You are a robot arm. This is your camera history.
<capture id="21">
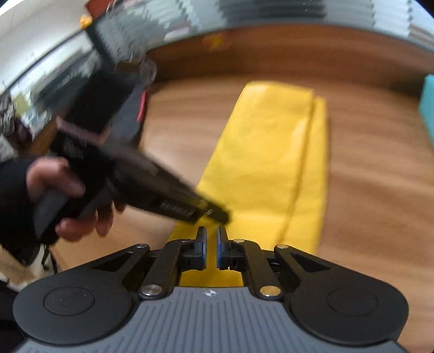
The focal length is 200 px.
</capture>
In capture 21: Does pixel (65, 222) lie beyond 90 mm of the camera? yes
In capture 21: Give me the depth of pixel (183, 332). 40 mm
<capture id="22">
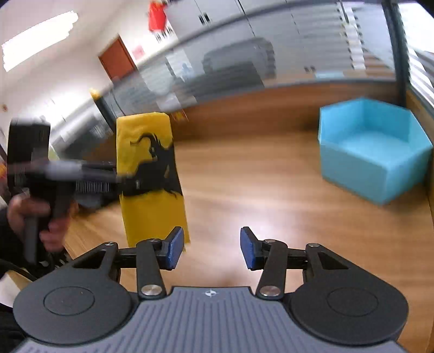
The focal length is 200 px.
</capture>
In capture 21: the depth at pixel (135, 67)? 536 mm
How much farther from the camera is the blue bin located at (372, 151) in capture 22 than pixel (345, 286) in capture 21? 219 mm
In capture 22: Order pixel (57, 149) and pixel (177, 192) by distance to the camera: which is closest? pixel (177, 192)
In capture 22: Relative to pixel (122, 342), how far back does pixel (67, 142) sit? 850 mm
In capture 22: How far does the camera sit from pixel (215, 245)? 272 mm
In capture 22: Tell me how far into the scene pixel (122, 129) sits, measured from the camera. 171 mm
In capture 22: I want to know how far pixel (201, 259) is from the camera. 260 mm
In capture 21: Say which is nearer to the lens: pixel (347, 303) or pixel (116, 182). pixel (347, 303)
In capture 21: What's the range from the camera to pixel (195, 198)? 165 mm
